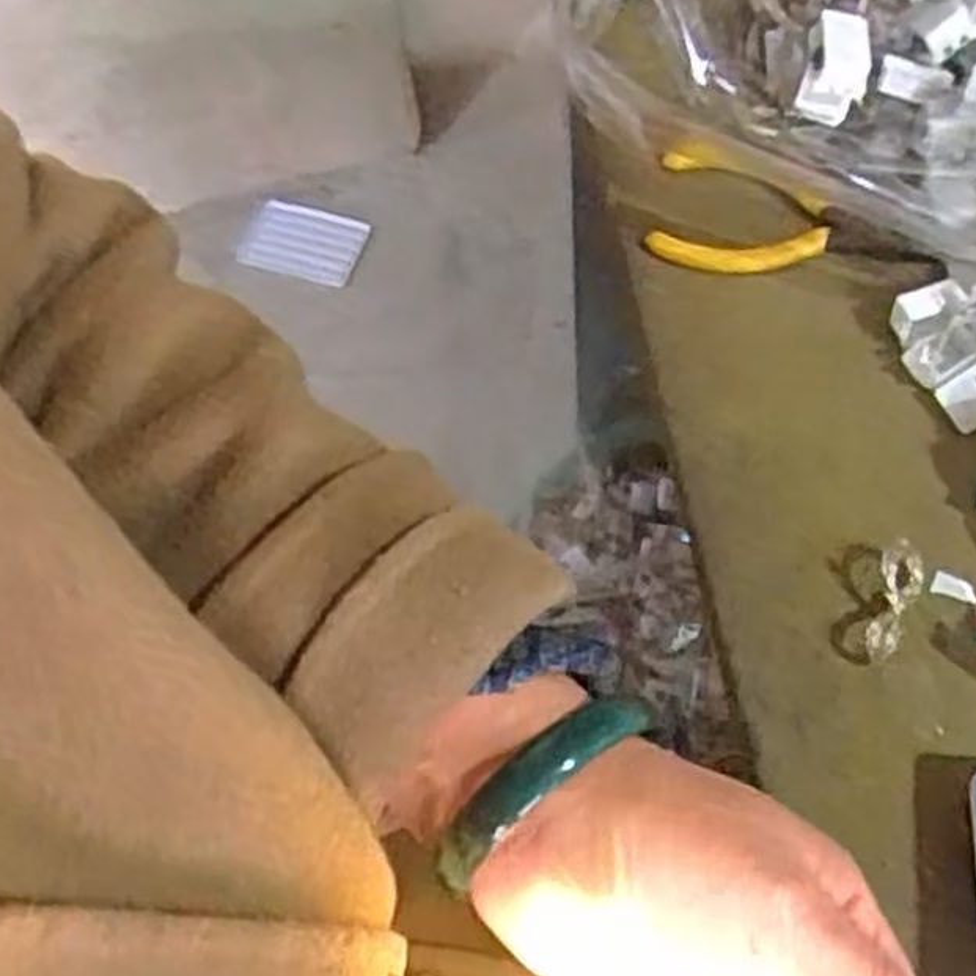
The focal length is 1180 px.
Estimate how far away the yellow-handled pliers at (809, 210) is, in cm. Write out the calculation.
Edge pixels: (662, 169), (934, 261)
Actual size parallel to the image plane ≈ 11.0 cm
Apparent size = √((934 − 662)² + (261 − 169)²) = 287 px
Depth = focal length × actual size ÷ apparent size = 1180 × 11.0 ÷ 287 = 45.2 cm
